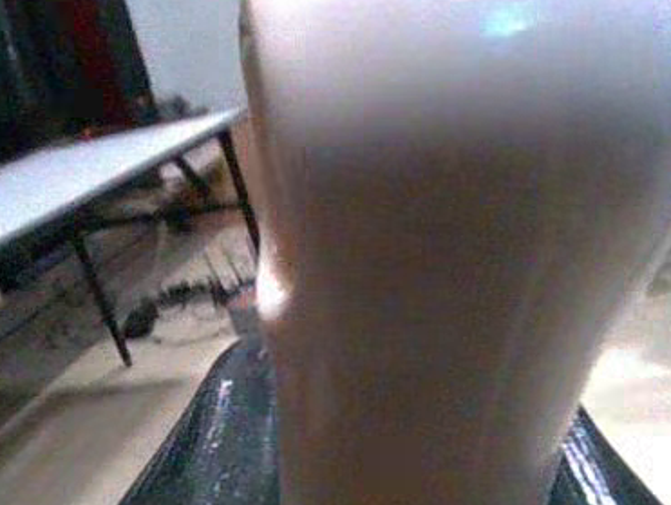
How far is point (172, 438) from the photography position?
0.223ft

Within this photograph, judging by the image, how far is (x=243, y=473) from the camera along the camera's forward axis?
6.0 centimetres

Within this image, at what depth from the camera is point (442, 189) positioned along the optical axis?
0.05m

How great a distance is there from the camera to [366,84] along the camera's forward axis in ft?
0.17

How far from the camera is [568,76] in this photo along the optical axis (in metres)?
0.05

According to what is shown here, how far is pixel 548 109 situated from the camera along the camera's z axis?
50 millimetres

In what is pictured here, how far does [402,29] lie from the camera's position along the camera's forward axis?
1.97 inches

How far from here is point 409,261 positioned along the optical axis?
5.4cm

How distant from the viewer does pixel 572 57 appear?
5.0cm
